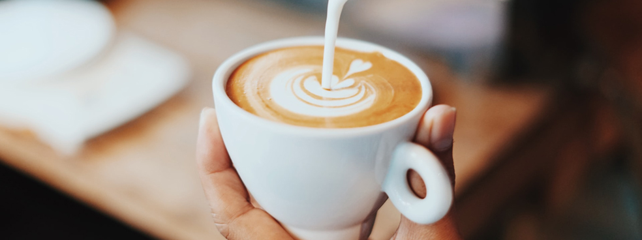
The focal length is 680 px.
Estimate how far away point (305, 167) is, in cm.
26.5
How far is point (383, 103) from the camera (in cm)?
29.2
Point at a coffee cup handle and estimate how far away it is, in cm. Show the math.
Location: (430, 179)
Opposite edges: (399, 144), (435, 221)
Size in pixels = √((435 - 399)² + (221 - 144)²) = 85 px
Physical size ≈ 3.3 cm
Distance = focal length × physical size / size in pixels = 680 × 3.3 / 85 = 26.4 cm
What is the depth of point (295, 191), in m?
0.278
